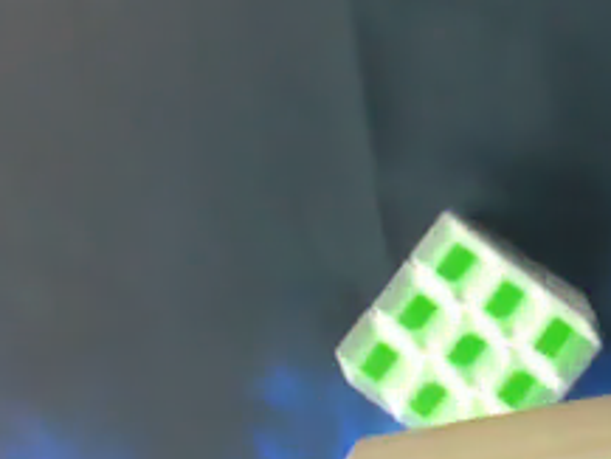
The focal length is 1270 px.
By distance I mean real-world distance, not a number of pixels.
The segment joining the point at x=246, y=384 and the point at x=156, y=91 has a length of 0.10m.
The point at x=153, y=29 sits 0.44m from the camera.
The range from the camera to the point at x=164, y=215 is 0.44m.
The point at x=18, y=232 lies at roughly 0.45m from the camera.
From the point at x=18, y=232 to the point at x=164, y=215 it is 0.05m.
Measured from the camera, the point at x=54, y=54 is 0.44m away.
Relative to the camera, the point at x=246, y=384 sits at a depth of 0.44m.
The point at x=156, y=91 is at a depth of 0.44m.
